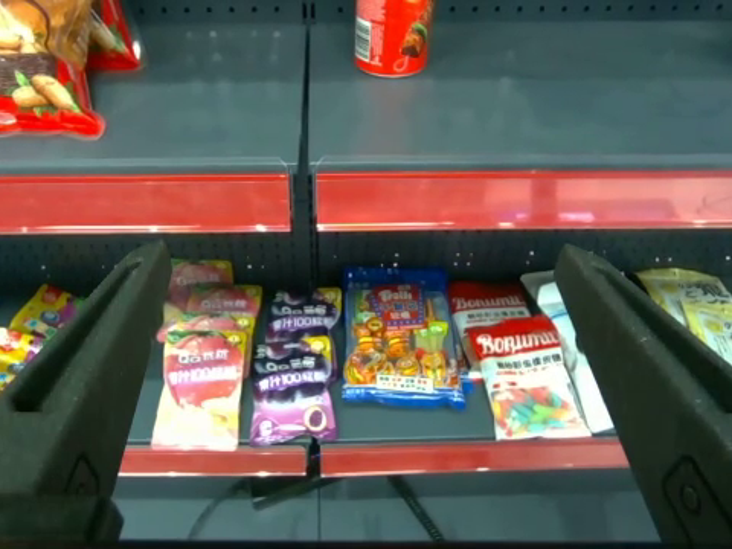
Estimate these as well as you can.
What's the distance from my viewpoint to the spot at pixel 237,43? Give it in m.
0.495m
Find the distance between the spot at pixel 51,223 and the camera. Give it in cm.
33.3cm
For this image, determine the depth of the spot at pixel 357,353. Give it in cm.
67.2cm
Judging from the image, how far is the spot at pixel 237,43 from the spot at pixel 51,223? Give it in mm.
269mm
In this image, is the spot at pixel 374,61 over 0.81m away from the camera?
no
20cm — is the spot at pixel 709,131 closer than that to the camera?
no
